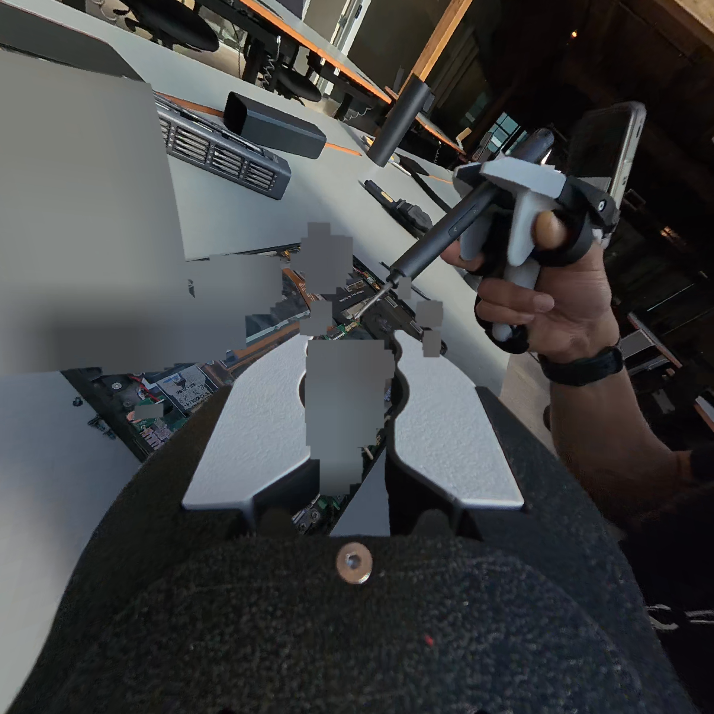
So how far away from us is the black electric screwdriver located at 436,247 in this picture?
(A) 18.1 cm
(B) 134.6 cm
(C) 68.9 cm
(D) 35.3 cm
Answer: A
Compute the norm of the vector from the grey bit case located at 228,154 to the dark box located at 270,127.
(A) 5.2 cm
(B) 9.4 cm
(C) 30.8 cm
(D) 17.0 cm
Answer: D
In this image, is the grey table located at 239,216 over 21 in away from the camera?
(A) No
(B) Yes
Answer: A
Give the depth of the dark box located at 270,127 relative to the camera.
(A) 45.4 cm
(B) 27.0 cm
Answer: A
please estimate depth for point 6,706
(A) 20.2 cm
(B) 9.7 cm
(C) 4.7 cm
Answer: B
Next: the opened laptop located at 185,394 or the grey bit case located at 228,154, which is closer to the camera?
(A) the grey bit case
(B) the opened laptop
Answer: B
